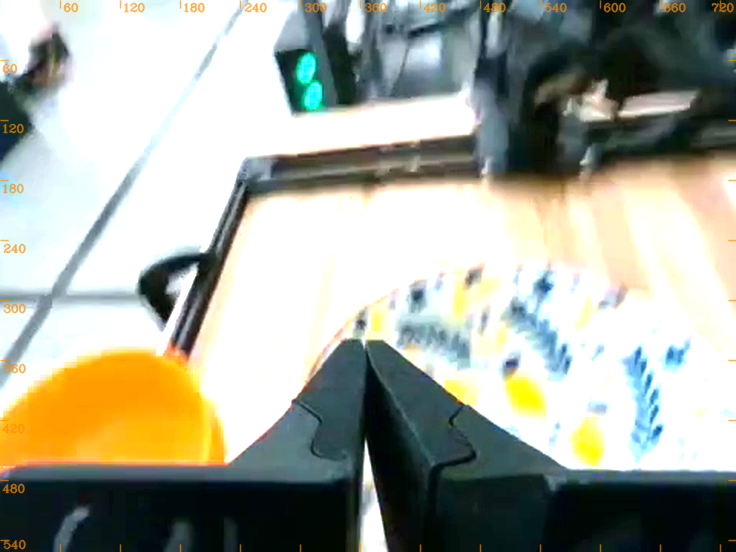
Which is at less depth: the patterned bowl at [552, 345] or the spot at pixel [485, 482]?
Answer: the spot at pixel [485, 482]
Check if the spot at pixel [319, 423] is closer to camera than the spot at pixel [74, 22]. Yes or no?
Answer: yes
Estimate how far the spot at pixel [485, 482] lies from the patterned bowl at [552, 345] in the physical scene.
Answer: 0.16 meters
